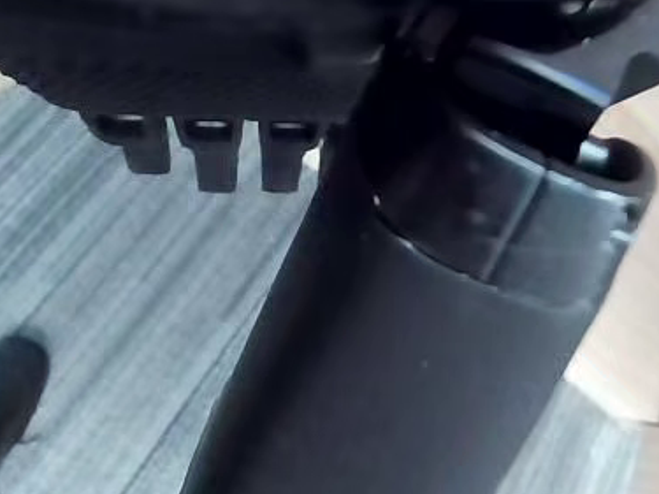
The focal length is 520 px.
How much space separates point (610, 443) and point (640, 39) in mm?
840

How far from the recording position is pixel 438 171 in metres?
0.05

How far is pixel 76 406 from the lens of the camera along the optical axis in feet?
1.69

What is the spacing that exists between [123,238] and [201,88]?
53.2cm

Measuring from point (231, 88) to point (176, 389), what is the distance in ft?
1.75

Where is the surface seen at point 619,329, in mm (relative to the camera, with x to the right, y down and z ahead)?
(375, 109, 707)

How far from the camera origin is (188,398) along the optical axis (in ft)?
1.83

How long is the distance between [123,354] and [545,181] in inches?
22.08

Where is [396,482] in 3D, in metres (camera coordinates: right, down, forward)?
(0.007, 0.024, 0.054)

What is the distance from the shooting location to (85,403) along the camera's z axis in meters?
0.52

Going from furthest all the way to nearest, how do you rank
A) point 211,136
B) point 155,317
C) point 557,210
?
point 155,317 → point 211,136 → point 557,210

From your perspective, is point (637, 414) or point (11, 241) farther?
point (637, 414)

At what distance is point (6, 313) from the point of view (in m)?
0.51

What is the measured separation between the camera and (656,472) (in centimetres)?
67.2

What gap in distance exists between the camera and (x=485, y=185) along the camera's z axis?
0.153 ft

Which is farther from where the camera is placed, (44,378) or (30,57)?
(44,378)

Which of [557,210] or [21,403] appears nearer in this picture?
[557,210]

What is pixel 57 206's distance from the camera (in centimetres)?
54.3

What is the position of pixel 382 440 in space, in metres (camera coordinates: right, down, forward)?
(0.005, 0.020, 0.052)

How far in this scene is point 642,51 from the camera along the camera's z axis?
2.41 inches

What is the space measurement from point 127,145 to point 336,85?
0.284 ft

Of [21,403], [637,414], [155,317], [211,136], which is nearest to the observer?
[211,136]

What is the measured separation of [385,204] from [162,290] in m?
0.55
